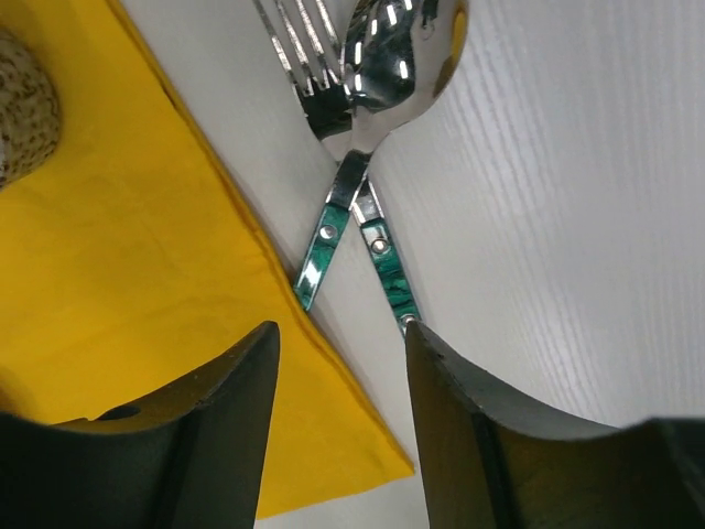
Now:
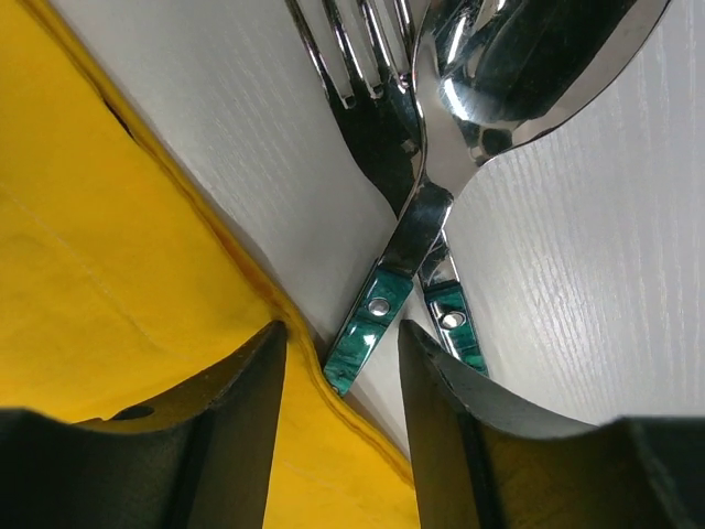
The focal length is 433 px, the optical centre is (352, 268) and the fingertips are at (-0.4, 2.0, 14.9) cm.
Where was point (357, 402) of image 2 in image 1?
[314, 318]
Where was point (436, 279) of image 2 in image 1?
[367, 214]
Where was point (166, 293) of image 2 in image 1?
[186, 223]
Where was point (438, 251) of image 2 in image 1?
[365, 191]
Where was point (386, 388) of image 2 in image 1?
[338, 305]
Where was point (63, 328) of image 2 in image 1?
[113, 249]
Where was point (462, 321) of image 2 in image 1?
[387, 247]
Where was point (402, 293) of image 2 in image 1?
[343, 220]
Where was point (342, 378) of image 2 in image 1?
[305, 296]
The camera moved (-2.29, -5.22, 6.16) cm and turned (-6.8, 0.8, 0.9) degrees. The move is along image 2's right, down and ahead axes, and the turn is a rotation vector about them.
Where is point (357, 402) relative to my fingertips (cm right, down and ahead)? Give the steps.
In image 1: (314, 318)
Lens distortion: small
Corrected for the turn = (314, 318) rotated by (6.8, -0.8, -0.9) degrees = (309, 267)
Disparity in y = 267 - 402 = -135 px
Pixels from centre = 267 - 268 = -1 px
Depth = (focal length × move down - pixels from centre × move ahead) / disparity = (433 × (-5.22) - (-1) × 6.16) / (-135) = (-2260.26 - (-6.16)) / (-135) = -2254.1 / (-135) = 16.7 cm
Right of the camera = (x - centre x) × depth / focal length = (357 - 352) × 16.7 / 433 = 0.2 cm
Down from the camera = (y - centre y) × depth / focal length = (402 - 268) × 16.7 / 433 = 5.2 cm
From the fingertips = (right, down, depth) - fingertips = (0.2, 5.2, 16.7) - (-0.4, 2.0, 14.9) = (0.6, 3.2, 1.8) cm
Between the fingers? no
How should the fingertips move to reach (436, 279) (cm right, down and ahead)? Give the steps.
In image 1: (367, 214)
Lens distortion: small
Corrected for the turn = (367, 214) rotated by (6.8, -0.8, -0.9) degrees = (360, 161)
Disparity in y = 161 - 279 = -118 px
Pixels from centre = 161 - 268 = -107 px
Depth = (focal length × move down - pixels from centre × move ahead) / disparity = (433 × (-5.22) - (-107) × 6.16) / (-118) = (-2260.26 - (-659.12)) / (-118) = -1601.14 / (-118) = 13.6 cm
Right of the camera = (x - centre x) × depth / focal length = (436 - 352) × 13.6 / 433 = 2.6 cm
Down from the camera = (y - centre y) × depth / focal length = (279 - 268) × 13.6 / 433 = 0.3 cm
From the fingertips = (right, down, depth) - fingertips = (2.6, 0.3, 13.6) - (-0.4, 2.0, 14.9) = (3.0, -1.7, -1.3) cm
Between the fingers? no
